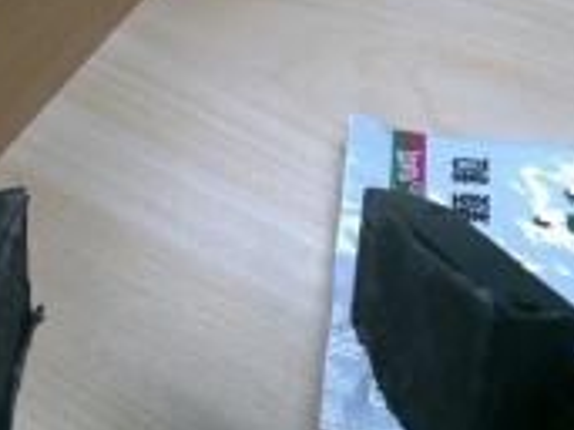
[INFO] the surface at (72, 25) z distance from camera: 0.16 m
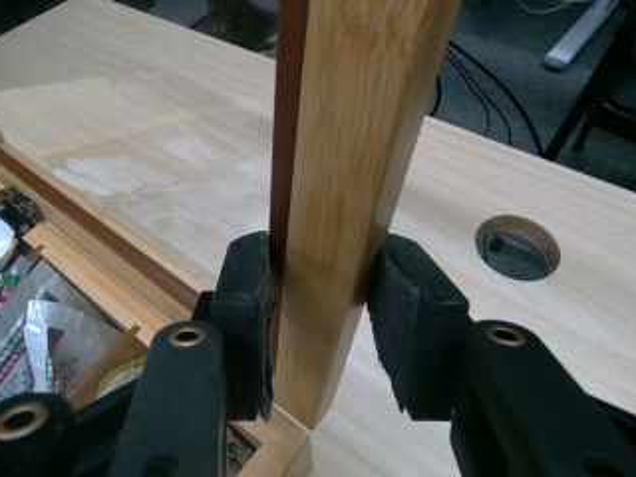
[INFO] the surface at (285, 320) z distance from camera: 0.11 m
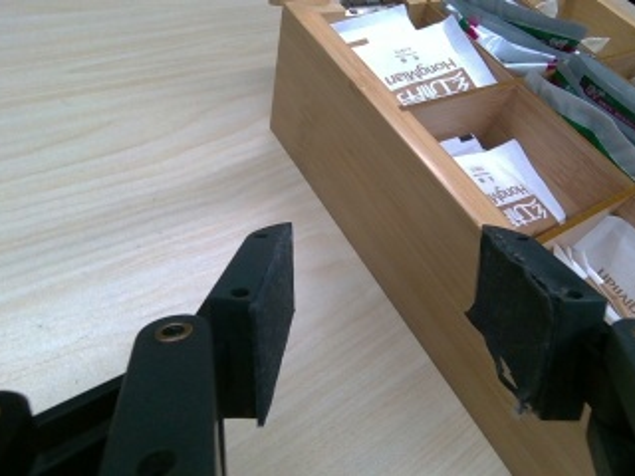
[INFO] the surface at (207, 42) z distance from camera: 0.29 m
